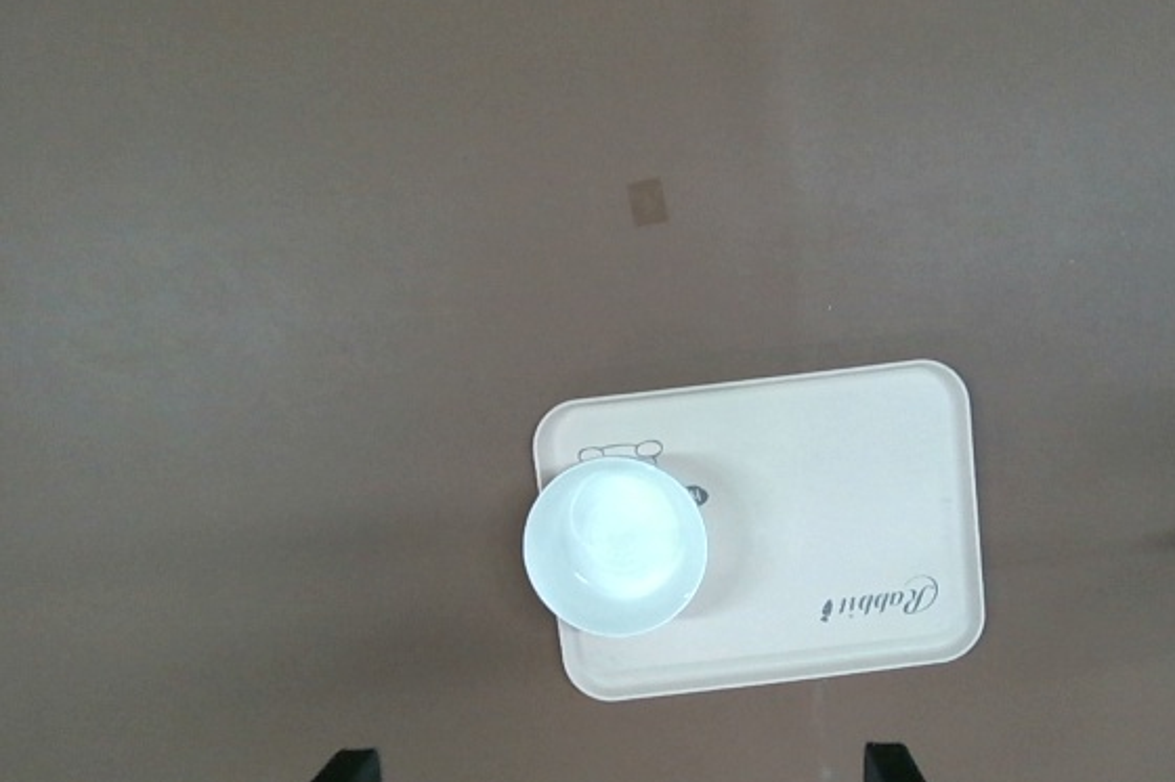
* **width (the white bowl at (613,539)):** 119 mm
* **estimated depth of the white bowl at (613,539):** 566 mm
